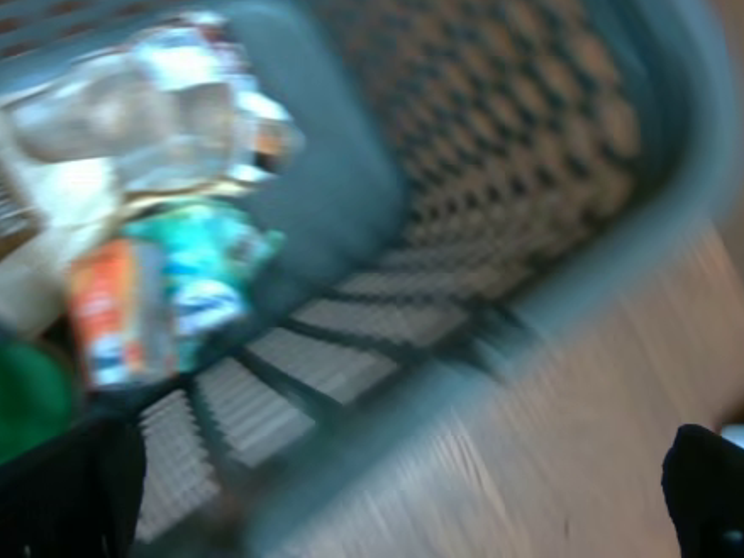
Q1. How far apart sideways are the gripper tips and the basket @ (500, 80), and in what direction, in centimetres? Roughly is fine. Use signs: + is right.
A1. 6

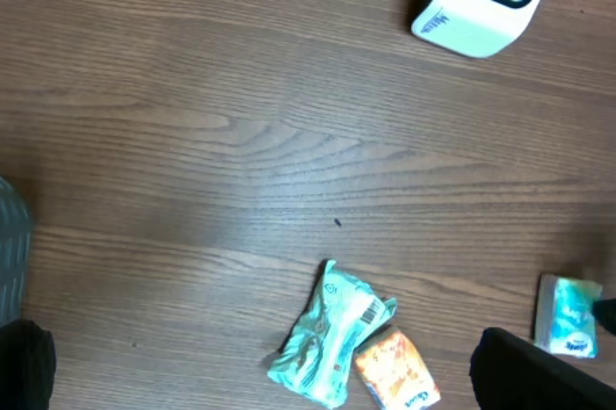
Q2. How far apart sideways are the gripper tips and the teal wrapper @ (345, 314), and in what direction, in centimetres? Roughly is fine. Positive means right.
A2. 8

